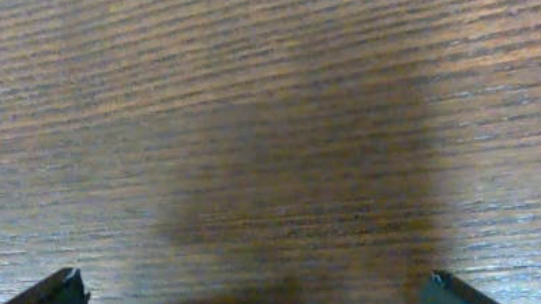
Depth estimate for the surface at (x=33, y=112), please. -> Approximately 11.7 centimetres.
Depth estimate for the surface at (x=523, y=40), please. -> Approximately 9.7 centimetres.
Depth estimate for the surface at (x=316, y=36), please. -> Approximately 10.4 centimetres.
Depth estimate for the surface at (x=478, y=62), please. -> Approximately 9.9 centimetres.
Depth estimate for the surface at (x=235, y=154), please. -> Approximately 10.8 centimetres.
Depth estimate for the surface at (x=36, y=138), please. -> Approximately 11.7 centimetres.
